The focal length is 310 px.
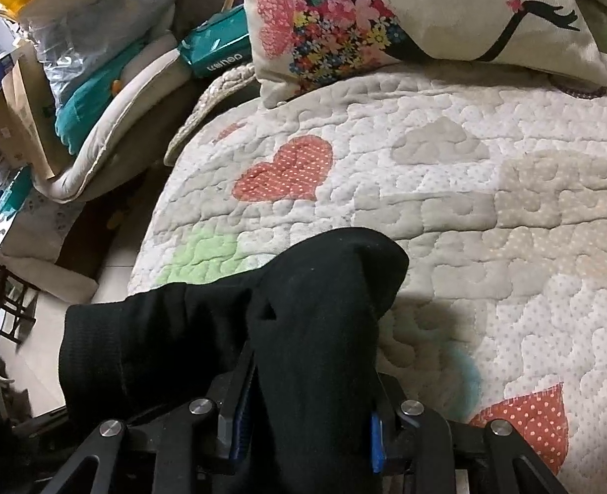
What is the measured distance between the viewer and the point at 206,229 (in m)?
0.263

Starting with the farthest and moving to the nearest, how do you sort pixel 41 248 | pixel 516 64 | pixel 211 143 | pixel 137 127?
pixel 41 248 > pixel 137 127 > pixel 211 143 > pixel 516 64

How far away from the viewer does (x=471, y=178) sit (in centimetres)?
17.1

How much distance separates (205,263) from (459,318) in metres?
0.194

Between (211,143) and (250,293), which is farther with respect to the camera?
(211,143)

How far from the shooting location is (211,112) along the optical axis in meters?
0.411

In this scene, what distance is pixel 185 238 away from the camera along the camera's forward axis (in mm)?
272

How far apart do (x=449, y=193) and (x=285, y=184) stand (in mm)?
128

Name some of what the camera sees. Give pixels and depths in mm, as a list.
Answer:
- black pants (317,324): 97 mm
- bed cover (505,224): 156 mm

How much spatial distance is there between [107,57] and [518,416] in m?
0.764

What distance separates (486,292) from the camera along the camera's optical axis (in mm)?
147

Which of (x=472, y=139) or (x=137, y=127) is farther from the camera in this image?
(x=137, y=127)

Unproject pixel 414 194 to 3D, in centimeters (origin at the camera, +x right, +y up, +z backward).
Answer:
(7.2, 3.5, -18.7)

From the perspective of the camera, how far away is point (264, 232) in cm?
23.2

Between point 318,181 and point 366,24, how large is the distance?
0.504ft

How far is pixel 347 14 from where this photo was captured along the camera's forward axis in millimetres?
209

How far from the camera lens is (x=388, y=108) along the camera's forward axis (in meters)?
0.244

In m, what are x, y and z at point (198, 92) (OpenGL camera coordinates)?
(-0.165, 0.247, -0.420)
